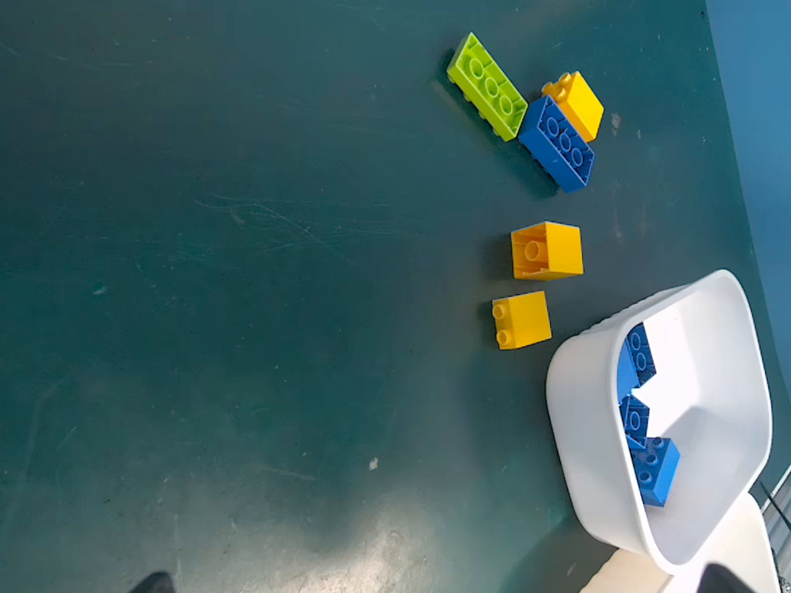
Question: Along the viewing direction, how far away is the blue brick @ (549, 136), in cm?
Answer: 36.7 cm.

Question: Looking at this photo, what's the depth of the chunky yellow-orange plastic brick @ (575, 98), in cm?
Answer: 37.6 cm.

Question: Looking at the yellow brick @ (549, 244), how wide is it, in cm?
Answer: 4.9 cm.

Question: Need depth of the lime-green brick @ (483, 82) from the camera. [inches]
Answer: 13.2 in.

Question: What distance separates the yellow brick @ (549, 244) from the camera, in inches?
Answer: 13.3 in.

